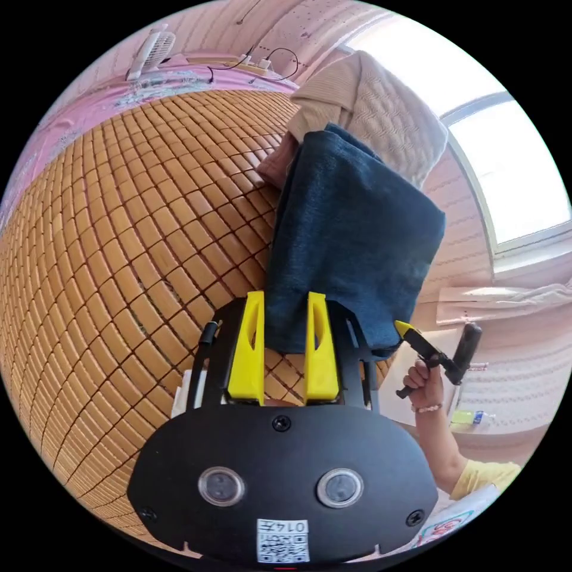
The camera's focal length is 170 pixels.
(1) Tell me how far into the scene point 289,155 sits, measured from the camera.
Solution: 8 in
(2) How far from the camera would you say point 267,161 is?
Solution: 9 in
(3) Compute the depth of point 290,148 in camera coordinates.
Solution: 8 in
